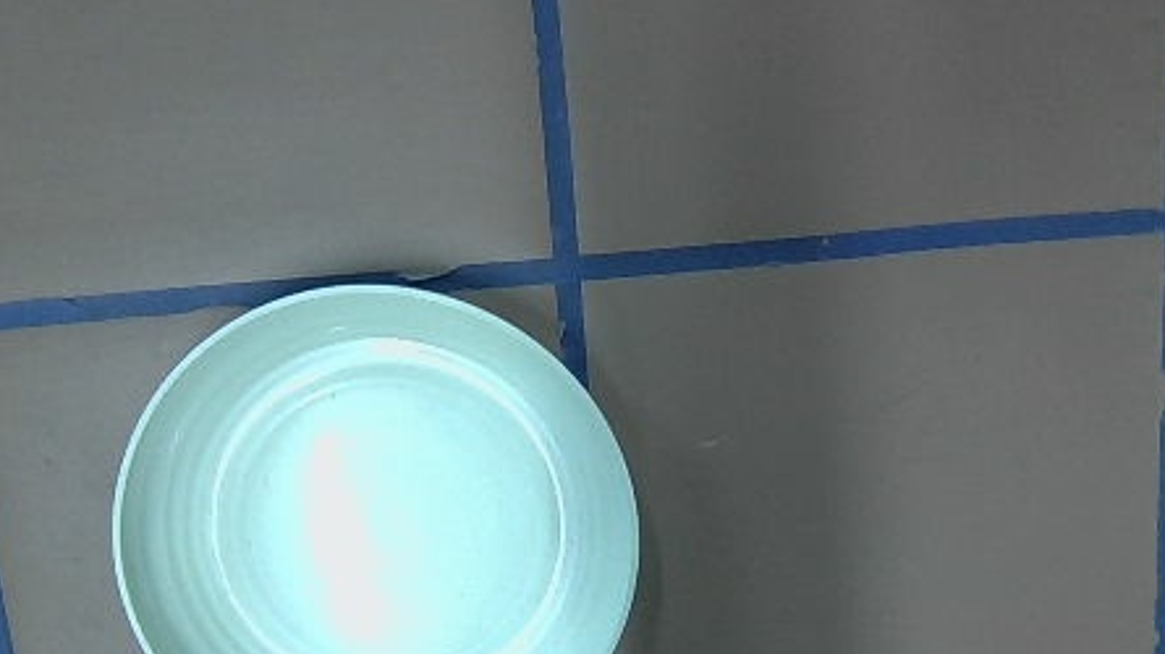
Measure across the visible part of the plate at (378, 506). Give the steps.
Actual span ≈ 19.8 cm
Edges: (125, 463), (629, 603)
Span in the image = sqrt((629 - 125)^2 + (603 - 463)^2) = 523 px
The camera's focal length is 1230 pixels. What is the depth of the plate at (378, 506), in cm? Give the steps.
Distance = focal length * actual span / span in the image = 1230 * 19.8 / 523 = 46.6 cm
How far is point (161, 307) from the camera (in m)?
0.467
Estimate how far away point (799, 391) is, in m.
0.487
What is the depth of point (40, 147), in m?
0.452
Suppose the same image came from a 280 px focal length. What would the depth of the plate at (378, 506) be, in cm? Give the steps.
Distance = focal length * actual span / span in the image = 280 * 19.8 / 523 = 10.6 cm
